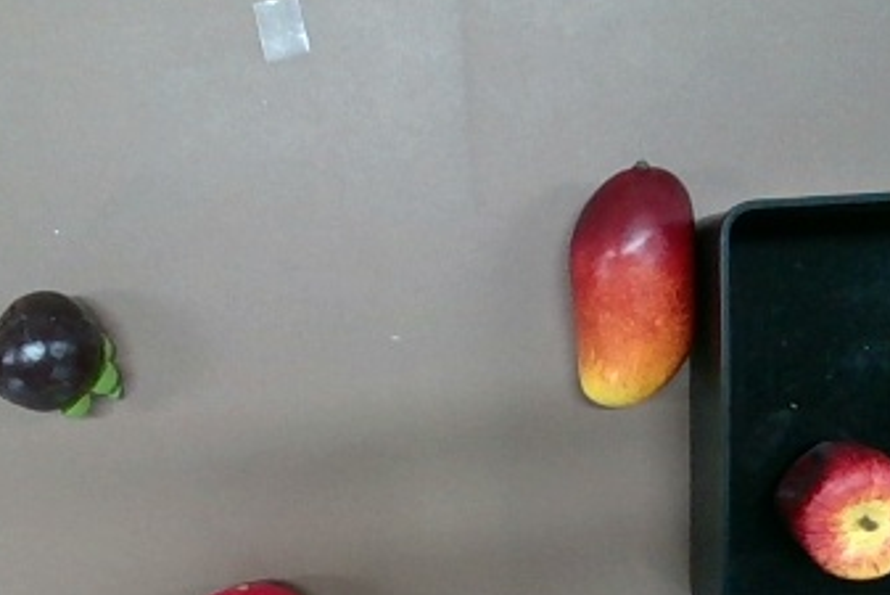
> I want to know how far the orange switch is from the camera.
orange switch not visible
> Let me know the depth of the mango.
~492mm
